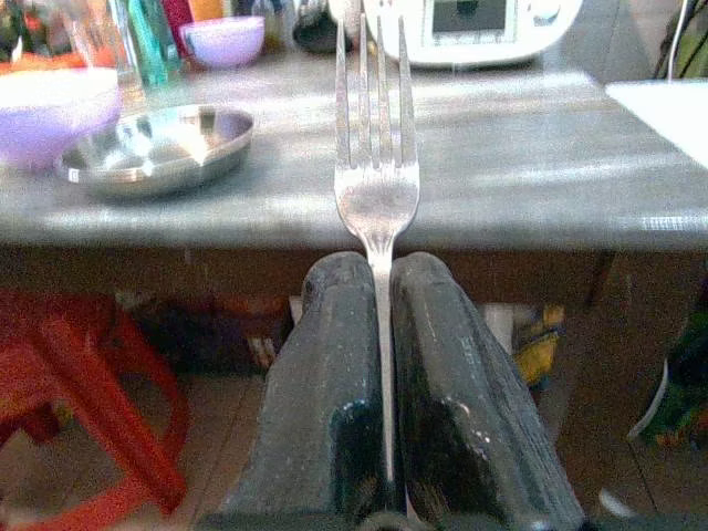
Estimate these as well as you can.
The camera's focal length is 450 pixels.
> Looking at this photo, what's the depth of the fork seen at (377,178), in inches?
The camera is 4.8 in from the fork seen at (377,178).
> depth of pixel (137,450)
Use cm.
Approximately 73.1 cm.
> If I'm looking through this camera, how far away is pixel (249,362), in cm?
Approximately 100.2 cm.
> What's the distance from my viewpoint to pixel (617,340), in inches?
I'd estimate 10.7 in.
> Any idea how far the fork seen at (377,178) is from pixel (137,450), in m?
Just about 0.783 m.
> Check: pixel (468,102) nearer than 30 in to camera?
Yes
